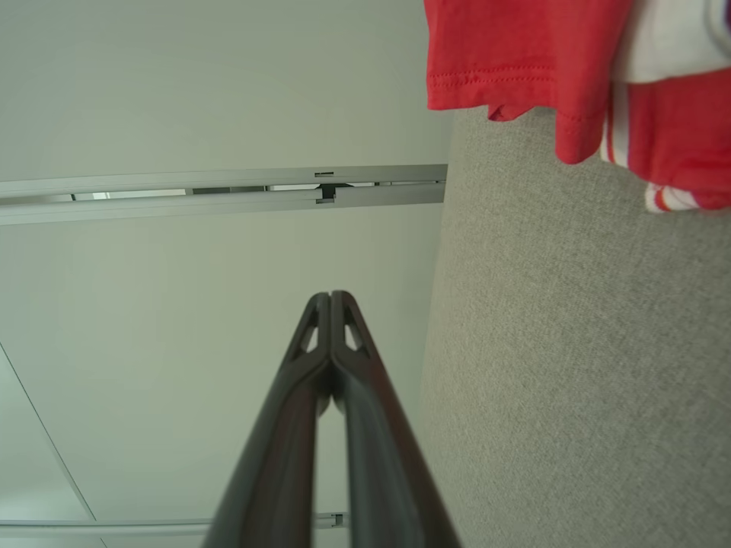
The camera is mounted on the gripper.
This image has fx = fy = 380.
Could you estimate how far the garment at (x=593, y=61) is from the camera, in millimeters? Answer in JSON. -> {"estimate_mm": 112}
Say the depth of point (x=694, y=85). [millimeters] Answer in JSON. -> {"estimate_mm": 111}
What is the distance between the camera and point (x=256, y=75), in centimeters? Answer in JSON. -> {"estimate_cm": 51.4}
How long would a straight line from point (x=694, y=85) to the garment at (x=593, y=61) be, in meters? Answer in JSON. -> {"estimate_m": 0.028}
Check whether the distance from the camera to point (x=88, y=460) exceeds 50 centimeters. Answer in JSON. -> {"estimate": true}
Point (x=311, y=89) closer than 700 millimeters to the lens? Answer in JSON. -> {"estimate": true}
